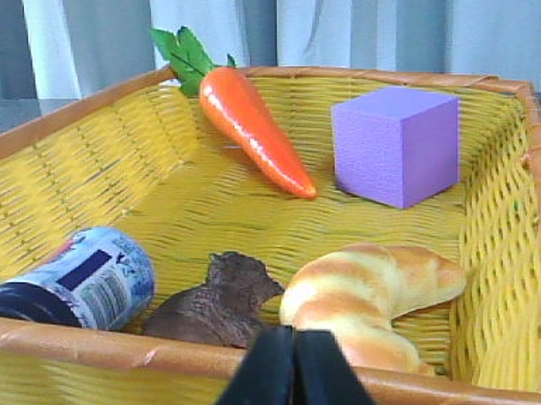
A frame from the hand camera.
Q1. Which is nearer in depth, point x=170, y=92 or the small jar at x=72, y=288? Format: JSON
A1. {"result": "small jar at x=72, y=288"}

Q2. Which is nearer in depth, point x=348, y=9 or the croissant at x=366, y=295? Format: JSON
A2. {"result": "croissant at x=366, y=295"}

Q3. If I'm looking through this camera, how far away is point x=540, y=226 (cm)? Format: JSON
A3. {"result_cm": 28.4}

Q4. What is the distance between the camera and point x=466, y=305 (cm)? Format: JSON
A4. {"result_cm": 31.7}

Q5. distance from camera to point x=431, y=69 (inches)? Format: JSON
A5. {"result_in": 29.8}

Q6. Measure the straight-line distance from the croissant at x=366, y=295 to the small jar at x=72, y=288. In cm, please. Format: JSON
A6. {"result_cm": 11.9}

